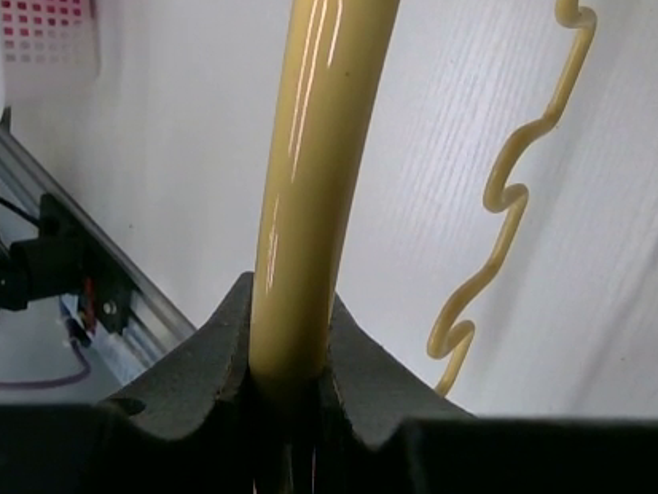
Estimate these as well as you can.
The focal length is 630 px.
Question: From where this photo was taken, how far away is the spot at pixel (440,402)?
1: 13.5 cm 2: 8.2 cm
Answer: 2

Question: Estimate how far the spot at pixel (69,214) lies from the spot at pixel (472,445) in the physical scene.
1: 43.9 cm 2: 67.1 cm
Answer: 2

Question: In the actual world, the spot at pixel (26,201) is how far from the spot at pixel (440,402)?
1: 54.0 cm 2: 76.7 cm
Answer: 2

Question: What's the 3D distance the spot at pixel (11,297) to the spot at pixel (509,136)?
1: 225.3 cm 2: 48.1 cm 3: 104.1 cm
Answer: 2

